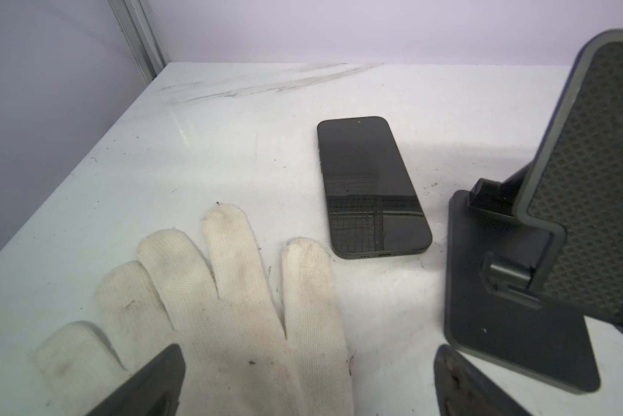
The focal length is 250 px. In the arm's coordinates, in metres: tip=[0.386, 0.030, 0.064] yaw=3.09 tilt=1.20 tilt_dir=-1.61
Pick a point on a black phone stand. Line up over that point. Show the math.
Black phone stand: at (515, 325)
Spot straight below the gripper: (315, 381)
Gap right in the image ~ 0.111 m
Gap up in the image ~ 0.025 m
Image right, in the arm's axes = (cos(yaw), sin(yaw)) = (cos(3.09), sin(3.09)) = (-0.999, 0.052)
Image up, in the arm's axes = (-sin(yaw), cos(yaw)) = (-0.052, -0.999)
Move = gap right * image right + gap up * image up = 0.111 * (-0.999, 0.052) + 0.025 * (-0.052, -0.999) = (-0.112, -0.019) m
New position = tip + move = (0.386, 0.030) + (-0.112, -0.019) = (0.274, 0.011) m
Length of the move = sqrt((-0.112)**2 + (-0.019)**2) = 0.114 m
Lined up already (within 0.02 m)? 0.114 >= 0.02, so no
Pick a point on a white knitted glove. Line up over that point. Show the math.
White knitted glove: at (232, 307)
Spot straight below the gripper: (315, 381)
Gap right in the image ~ -0.050 m
Gap up in the image ~ 0.036 m
Image right, in the arm's axes = (cos(yaw), sin(yaw)) = (cos(3.09), sin(3.09)) = (-0.999, 0.052)
Image up, in the arm's axes = (-sin(yaw), cos(yaw)) = (-0.052, -0.999)
Move = gap right * image right + gap up * image up = -0.050 * (-0.999, 0.052) + 0.036 * (-0.052, -0.999) = (0.048, -0.039) m
New position = tip + move = (0.386, 0.030) + (0.048, -0.039) = (0.434, -0.009) m
Length of the move = sqrt(0.048**2 + (-0.039)**2) = 0.062 m
Lined up already (within 0.02 m)? 0.062 >= 0.02, so no
